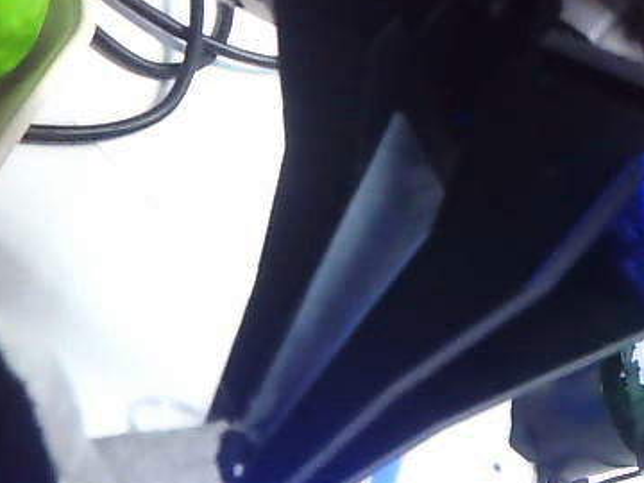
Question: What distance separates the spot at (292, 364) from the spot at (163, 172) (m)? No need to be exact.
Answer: 0.25 metres.

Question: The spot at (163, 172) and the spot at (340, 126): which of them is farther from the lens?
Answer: The spot at (163, 172).

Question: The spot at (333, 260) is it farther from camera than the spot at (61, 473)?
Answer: Yes.

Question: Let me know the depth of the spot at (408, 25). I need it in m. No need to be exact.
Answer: 0.12 metres.

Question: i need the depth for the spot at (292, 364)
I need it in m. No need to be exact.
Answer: 0.12 metres.

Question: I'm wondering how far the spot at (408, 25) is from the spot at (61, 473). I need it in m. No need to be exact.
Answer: 0.07 metres.

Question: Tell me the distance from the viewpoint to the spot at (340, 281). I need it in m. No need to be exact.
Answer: 0.12 metres.

